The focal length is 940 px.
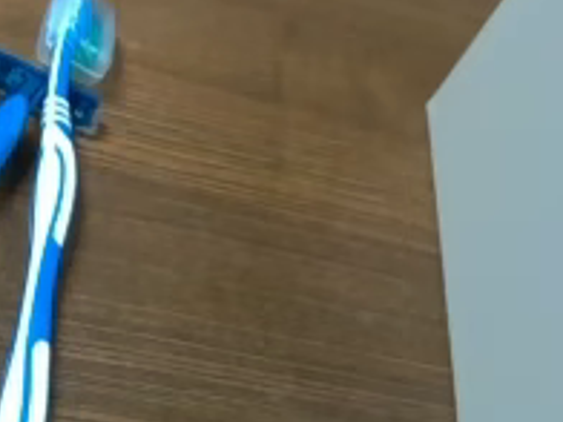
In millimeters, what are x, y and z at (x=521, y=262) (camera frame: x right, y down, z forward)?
(67, 15, 275)

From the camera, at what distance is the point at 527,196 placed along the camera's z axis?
0.923 feet

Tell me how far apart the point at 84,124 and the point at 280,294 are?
0.082 meters

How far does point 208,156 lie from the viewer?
1.021ft

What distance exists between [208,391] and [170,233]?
0.174 ft

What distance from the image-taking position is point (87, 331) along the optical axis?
0.829ft

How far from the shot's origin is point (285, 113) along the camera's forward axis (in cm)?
33.9

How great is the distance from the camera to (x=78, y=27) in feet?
0.980

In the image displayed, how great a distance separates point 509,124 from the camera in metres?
0.303

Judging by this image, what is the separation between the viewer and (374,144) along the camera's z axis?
348 mm

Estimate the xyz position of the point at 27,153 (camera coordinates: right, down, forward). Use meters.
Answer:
(-0.079, -0.018, 0.281)

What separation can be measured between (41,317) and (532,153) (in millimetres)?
150

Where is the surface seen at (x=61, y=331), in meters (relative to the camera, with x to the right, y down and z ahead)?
(-0.060, 0.033, 0.249)

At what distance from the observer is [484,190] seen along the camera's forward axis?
309 mm

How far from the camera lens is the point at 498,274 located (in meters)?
0.286
